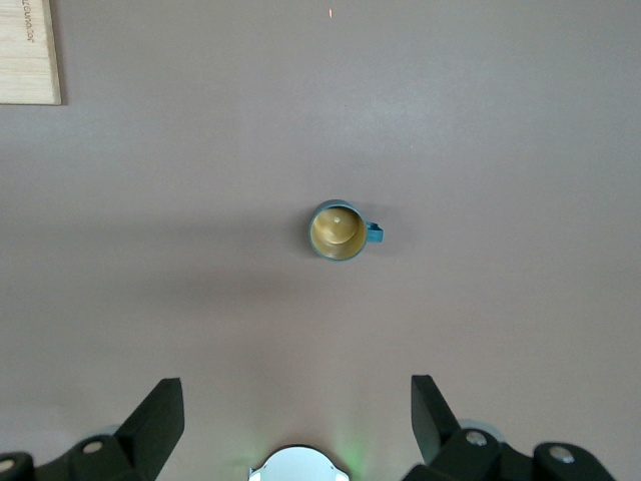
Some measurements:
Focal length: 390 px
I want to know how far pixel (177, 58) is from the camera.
roughly 58 cm
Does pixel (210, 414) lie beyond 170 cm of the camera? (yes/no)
no
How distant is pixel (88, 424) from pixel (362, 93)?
roughly 77 cm
